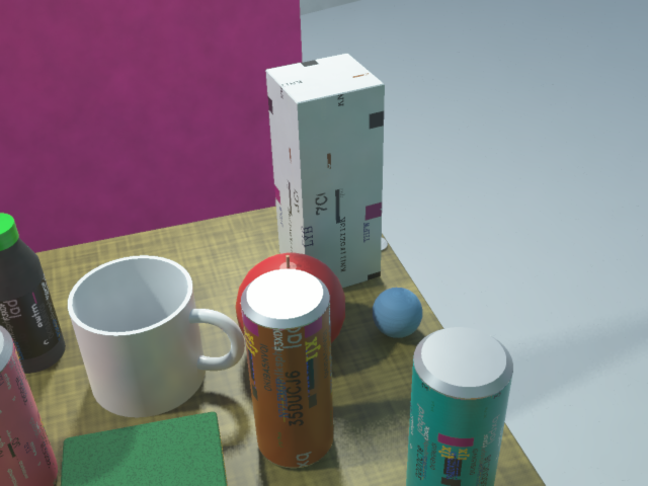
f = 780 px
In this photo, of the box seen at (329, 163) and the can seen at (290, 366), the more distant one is the box.
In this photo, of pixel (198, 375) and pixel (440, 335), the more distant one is pixel (198, 375).
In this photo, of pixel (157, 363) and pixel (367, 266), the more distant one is pixel (367, 266).
